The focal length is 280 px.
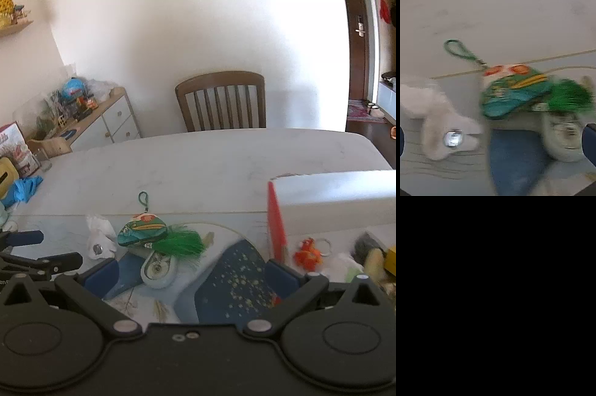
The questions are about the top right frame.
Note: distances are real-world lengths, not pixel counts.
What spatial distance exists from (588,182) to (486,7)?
11.89 inches

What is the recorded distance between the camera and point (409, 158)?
10.23 inches

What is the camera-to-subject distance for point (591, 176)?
260 millimetres

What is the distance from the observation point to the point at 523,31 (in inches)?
15.50

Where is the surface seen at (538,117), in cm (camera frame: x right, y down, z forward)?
(4.3, 2.1, 30.1)

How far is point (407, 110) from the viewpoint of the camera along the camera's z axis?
266 mm

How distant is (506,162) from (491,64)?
133 mm

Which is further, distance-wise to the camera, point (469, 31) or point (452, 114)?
point (469, 31)

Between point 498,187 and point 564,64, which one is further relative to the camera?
point 564,64

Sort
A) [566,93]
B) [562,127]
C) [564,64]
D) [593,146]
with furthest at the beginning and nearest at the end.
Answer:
[564,64] > [566,93] > [562,127] > [593,146]

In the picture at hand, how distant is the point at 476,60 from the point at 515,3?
5.89 inches

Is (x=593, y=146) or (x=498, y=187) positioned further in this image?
(x=498, y=187)

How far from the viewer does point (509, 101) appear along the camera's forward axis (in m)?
0.268

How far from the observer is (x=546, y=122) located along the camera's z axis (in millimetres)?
281

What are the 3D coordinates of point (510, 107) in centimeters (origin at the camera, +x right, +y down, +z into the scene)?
(1.2, 0.9, 26.9)

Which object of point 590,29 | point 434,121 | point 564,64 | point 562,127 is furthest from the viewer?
point 590,29

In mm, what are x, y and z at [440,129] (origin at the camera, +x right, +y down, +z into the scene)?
(-52, 29, 246)

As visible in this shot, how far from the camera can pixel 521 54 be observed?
363mm

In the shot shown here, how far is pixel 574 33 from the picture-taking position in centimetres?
39.9

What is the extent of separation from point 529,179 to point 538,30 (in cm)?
22.7

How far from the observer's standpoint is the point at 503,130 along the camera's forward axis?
28.9 cm

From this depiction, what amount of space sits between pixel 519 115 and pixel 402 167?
0.134m
